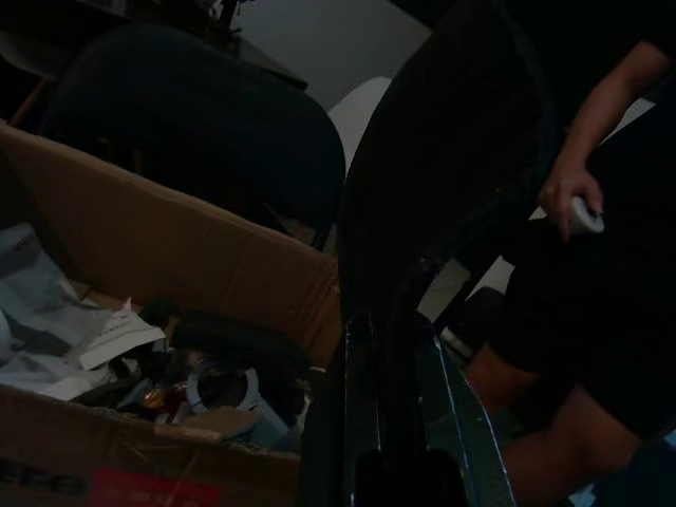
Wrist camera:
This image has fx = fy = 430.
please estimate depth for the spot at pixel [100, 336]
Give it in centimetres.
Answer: About 46.5 centimetres.
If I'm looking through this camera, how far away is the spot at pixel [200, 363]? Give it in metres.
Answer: About 0.423 metres.
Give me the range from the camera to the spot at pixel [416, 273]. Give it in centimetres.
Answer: About 7.7 centimetres.
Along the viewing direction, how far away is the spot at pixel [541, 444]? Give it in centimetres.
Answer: About 78.3 centimetres.
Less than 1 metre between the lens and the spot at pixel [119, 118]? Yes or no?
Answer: Yes.
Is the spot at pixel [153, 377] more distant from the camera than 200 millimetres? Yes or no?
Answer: Yes.
